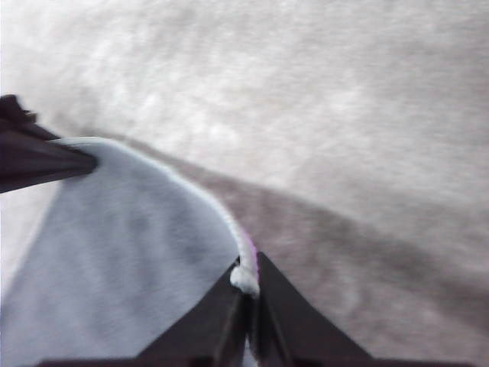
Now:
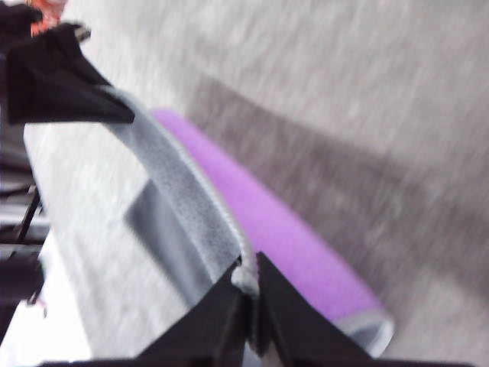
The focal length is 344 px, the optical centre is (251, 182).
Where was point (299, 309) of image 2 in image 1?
on the gripper
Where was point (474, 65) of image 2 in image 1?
[296, 215]
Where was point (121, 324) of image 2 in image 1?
out of view
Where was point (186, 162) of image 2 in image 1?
moved
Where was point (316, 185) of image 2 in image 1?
hidden
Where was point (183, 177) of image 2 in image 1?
moved
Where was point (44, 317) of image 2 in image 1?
out of view
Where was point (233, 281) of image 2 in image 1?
on the gripper
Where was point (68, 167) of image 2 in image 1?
out of view
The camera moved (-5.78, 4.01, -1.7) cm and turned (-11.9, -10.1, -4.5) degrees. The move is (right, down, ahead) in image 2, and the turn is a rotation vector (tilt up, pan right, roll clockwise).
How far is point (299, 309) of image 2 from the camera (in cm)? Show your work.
Match in image 1: it moves with the camera, so can't triangulate
Depth by eye: about 8.5 cm
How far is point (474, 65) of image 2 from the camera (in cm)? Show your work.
Match in image 1: (296, 215)
Lens distortion: small
With the camera's turn undone = (296, 215) rotated by (11.9, 10.1, 4.5) degrees = (360, 149)
Parallax in x = 360 - 474 = -114 px
Pixels from centre = 360 - 251 = 109 px
Depth = (focal length * move right - pixels from centre * move ahead) / parallax = (344 * (-5.78) - 109 * (-1.7)) / (-114) = (-1988.32 - (-185.3)) / (-114) = -1803.02 / (-114) = 15.8 cm
